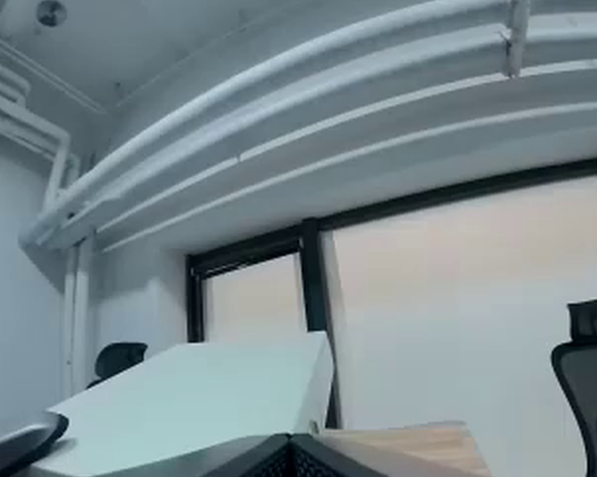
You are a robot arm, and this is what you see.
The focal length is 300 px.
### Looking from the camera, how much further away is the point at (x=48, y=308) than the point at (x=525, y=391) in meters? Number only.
0.81

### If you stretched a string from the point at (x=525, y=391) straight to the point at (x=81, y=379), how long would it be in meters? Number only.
2.67

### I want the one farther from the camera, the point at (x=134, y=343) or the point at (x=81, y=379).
point at (x=81, y=379)

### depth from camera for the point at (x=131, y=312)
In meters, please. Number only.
1.82

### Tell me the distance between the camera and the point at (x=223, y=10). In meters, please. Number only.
1.87

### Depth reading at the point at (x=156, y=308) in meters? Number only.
1.71

